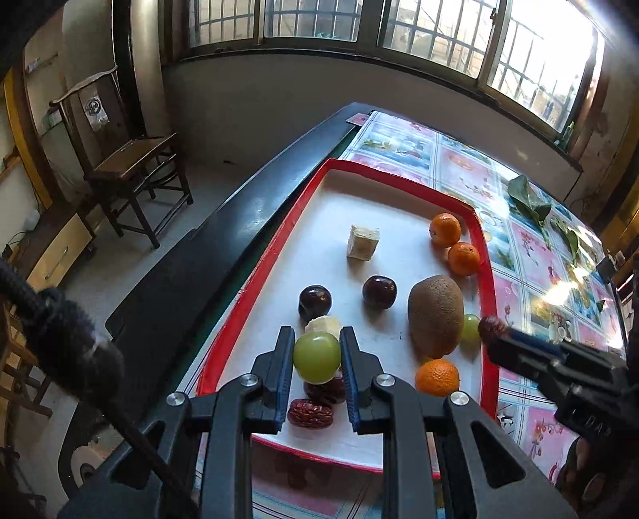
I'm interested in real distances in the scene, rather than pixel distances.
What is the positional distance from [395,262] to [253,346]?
146mm

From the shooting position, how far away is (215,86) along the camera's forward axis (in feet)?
3.532

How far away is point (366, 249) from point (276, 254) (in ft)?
0.245

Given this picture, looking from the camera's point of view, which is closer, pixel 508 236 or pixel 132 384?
pixel 132 384

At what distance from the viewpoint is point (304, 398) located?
14.7 cm

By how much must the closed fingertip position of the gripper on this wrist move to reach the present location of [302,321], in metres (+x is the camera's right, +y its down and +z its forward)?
(-0.011, 0.004, 0.050)

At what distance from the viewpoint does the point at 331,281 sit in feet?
0.669

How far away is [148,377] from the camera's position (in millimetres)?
139

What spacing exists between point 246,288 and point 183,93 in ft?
5.692

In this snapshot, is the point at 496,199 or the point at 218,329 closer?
the point at 218,329

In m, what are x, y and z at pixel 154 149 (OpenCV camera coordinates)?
(-0.749, -0.555, 0.850)

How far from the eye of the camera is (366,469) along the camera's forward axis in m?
0.100

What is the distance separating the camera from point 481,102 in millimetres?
747

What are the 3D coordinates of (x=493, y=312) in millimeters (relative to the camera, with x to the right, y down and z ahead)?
(154, 37, 173)

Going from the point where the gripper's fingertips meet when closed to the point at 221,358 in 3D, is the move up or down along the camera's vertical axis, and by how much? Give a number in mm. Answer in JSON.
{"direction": "down", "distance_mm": 23}

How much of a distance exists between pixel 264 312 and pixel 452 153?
0.453 metres

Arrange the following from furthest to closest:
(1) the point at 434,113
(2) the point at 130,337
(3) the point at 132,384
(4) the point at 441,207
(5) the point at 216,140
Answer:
(5) the point at 216,140
(1) the point at 434,113
(4) the point at 441,207
(2) the point at 130,337
(3) the point at 132,384

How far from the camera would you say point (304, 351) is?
0.110 meters

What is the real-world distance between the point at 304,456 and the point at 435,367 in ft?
0.316

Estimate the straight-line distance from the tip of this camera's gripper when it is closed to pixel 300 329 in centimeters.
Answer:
4.9

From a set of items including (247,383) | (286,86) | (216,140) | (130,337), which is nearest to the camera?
(247,383)

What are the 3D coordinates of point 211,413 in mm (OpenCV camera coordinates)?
(-35, 47, 65)

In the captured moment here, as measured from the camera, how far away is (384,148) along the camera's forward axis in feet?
1.215

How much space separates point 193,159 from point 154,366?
189.3cm

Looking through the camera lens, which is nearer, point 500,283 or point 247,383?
point 247,383

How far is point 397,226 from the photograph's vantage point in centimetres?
25.3

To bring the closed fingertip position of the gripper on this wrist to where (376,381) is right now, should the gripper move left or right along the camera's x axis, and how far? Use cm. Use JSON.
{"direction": "right", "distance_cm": 2.1}
